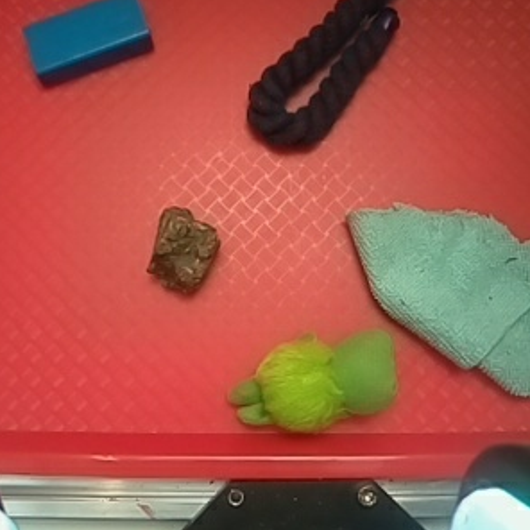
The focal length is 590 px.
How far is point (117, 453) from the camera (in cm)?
27.4
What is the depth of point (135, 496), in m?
0.284
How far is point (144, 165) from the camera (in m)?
0.299
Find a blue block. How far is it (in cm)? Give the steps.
Pixel: (86, 36)
Endpoints: (29, 58), (146, 18)
Apparent size = √((146 - 29)² + (58 - 18)²) = 124 px
Physical size ≈ 6.3 cm
Depth = focal length × physical size / apparent size = 590 × 6.3 / 124 = 30.0 cm
